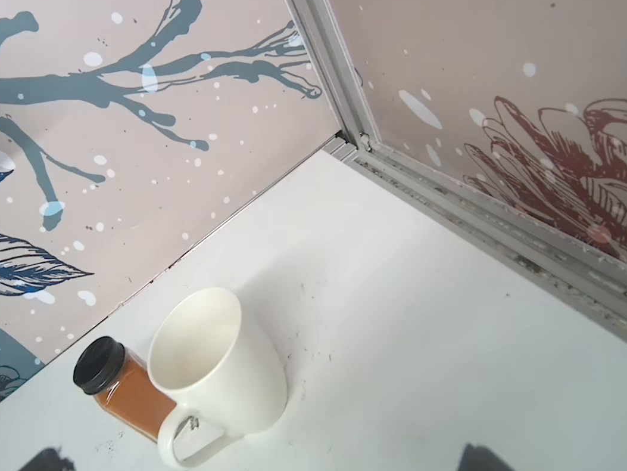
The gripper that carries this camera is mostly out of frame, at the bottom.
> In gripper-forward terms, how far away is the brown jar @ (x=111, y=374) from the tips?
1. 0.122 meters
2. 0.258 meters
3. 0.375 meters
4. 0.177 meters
4
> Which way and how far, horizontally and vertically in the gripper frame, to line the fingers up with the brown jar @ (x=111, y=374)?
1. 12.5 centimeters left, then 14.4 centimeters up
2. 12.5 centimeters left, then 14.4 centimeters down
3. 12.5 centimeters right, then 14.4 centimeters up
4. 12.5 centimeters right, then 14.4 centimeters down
2
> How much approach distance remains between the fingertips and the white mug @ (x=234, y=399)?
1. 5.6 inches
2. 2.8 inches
1
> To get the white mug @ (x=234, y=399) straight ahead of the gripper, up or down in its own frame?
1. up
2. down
2
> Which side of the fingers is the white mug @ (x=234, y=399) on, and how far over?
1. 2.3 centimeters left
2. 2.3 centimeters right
1
